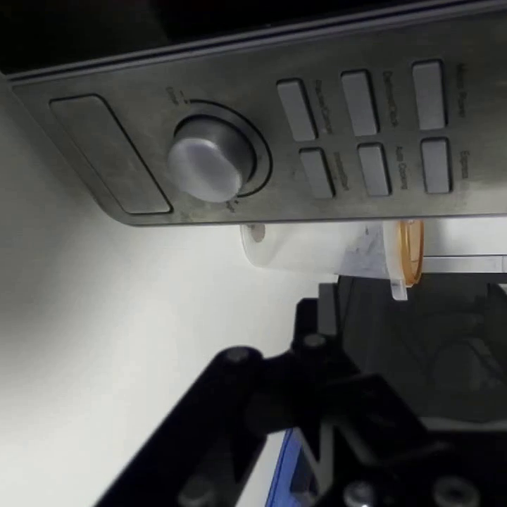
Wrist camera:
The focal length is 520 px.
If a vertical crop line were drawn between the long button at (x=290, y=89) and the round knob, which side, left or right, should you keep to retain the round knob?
left
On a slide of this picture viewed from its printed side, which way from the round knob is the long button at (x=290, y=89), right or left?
right
